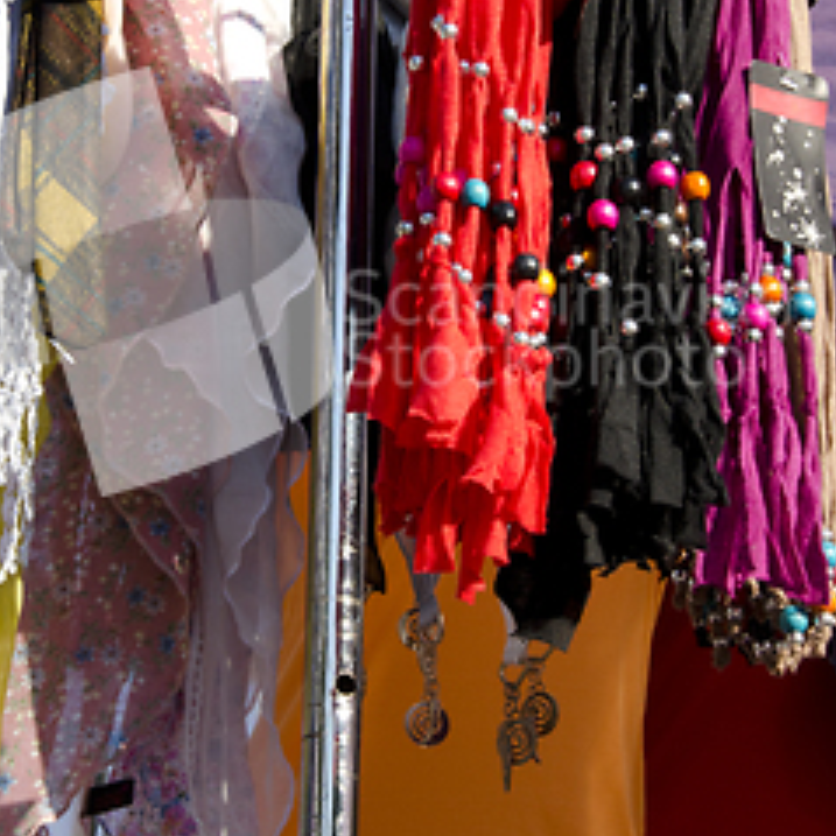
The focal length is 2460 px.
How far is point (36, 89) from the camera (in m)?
1.710
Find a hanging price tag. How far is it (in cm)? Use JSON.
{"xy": [792, 155], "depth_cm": 171.8}
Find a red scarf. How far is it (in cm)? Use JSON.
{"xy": [498, 43], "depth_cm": 166.6}
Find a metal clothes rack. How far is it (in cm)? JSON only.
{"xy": [337, 152], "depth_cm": 178.6}
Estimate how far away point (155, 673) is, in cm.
196.2
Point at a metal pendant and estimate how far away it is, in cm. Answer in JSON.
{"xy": [424, 652], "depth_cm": 189.6}
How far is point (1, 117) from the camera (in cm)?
169.5
